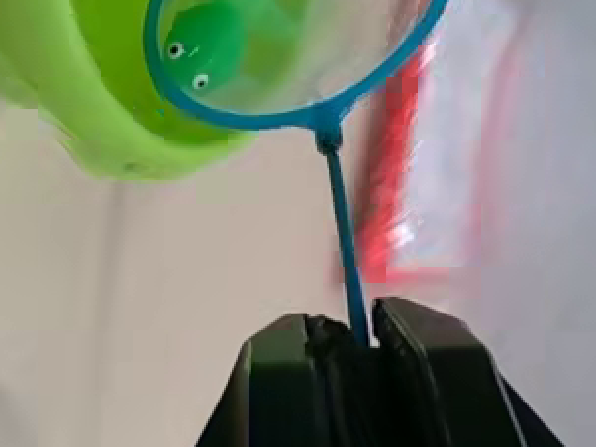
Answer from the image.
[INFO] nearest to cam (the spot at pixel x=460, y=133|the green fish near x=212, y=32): green fish near x=212, y=32
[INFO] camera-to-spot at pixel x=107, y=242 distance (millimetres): 335
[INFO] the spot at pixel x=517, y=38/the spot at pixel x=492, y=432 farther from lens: spot at pixel x=517, y=38
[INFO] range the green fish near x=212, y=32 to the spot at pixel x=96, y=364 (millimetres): 201
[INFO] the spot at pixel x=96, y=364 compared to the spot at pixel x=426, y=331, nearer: spot at pixel x=426, y=331
